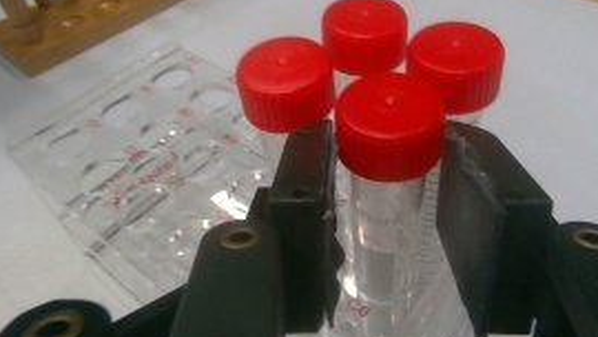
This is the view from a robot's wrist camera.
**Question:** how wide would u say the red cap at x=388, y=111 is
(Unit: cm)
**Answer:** ~1.7 centimeters

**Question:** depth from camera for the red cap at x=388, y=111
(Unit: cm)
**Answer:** ~7.6 centimeters

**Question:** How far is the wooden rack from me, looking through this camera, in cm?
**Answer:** ~34.1 centimeters

